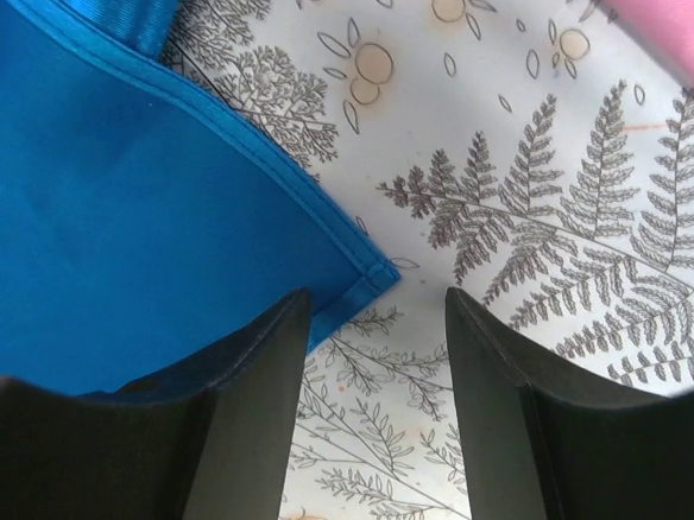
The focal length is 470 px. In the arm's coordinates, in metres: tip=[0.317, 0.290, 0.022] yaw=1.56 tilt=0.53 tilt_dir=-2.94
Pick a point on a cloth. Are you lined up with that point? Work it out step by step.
Cloth: pixel (157, 223)
Going straight down, the gripper lands at: (377, 295)
Error right in the picture: about -0.072 m
Error up in the picture: about 0.022 m
Picture right, in the arm's axes = (cos(yaw), sin(yaw)) = (cos(1.56), sin(1.56)) = (0.011, 1.000)
Picture up, in the arm's axes = (-sin(yaw), cos(yaw)) = (-1.000, 0.011)
Move = error right * picture right + error up * picture up = -0.072 * (0.011, 1.000) + 0.022 * (-1.000, 0.011) = (-0.023, -0.072) m
Target = tip + move = (0.317, 0.290) + (-0.023, -0.072) = (0.294, 0.218) m
Length of the move = sqrt((-0.023)^2 + (-0.072)^2) = 0.076 m
Lined up (within 0.02 m)? 0.076 >= 0.02, so no
